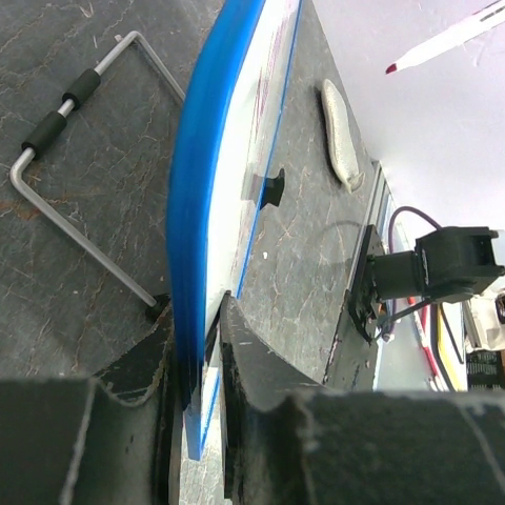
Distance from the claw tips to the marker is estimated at 19.0 cm.
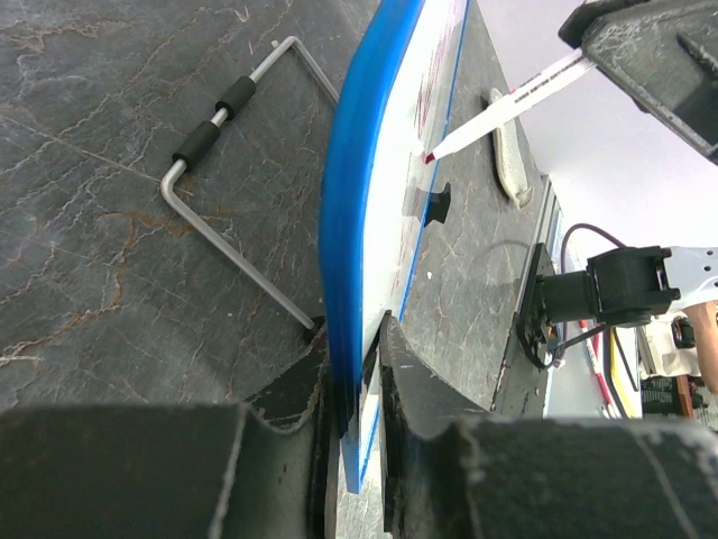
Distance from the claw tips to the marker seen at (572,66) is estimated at 13.5 cm.
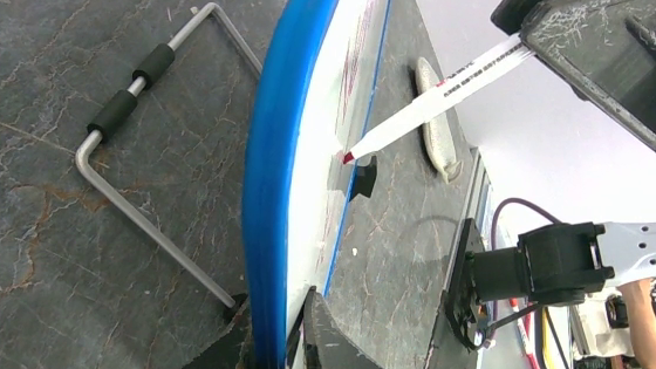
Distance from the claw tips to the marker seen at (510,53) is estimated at 11.9 cm.
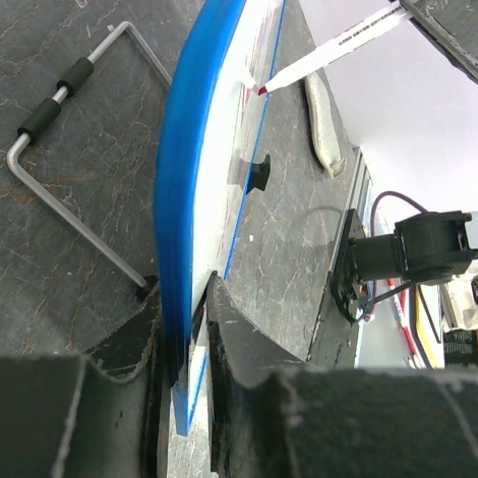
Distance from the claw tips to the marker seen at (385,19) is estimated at 15.6 cm.
